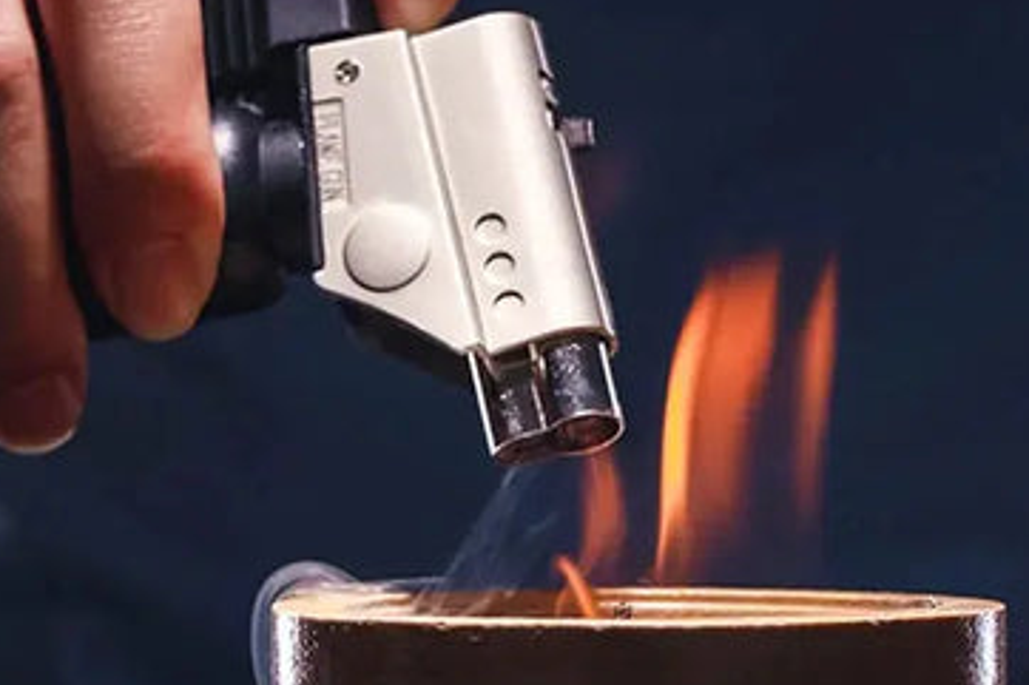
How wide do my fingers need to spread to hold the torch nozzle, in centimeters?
1.6
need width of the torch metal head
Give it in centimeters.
3.8
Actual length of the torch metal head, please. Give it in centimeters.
5.6
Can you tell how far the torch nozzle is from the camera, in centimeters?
53.9
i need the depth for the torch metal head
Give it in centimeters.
54.7
